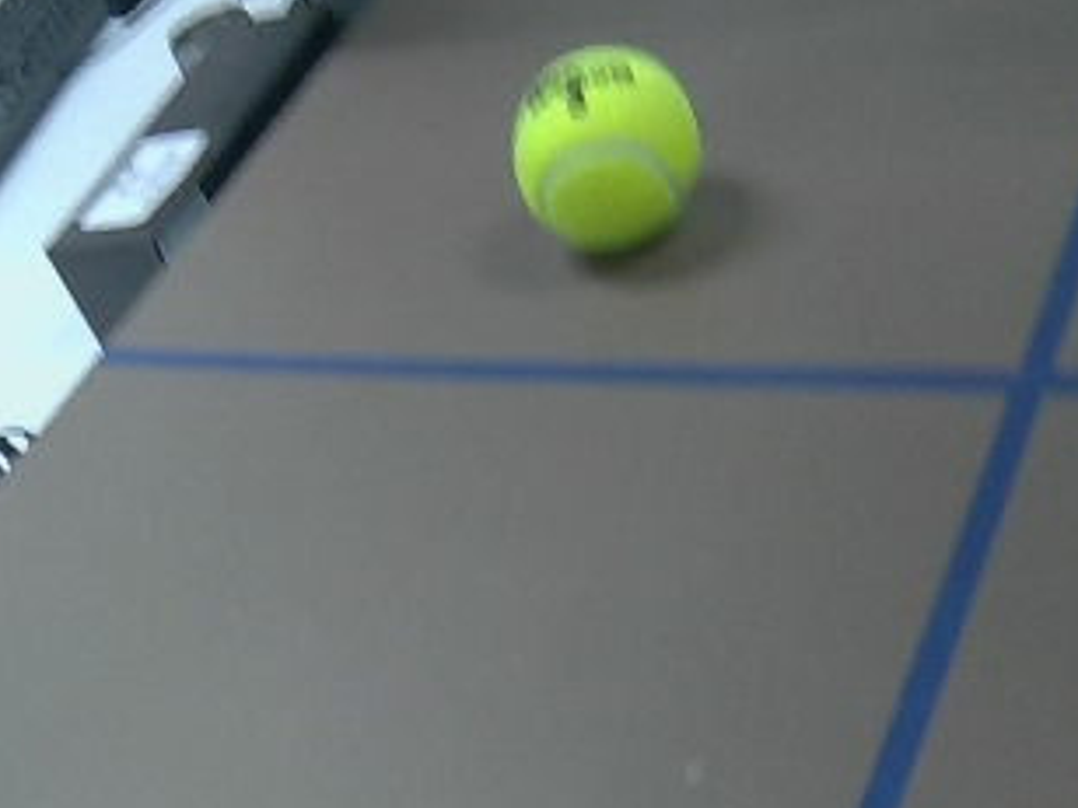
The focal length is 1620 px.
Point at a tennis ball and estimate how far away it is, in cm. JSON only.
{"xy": [607, 152], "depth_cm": 59.1}
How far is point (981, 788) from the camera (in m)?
0.409
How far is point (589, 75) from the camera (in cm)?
59.8
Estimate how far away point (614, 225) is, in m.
0.617
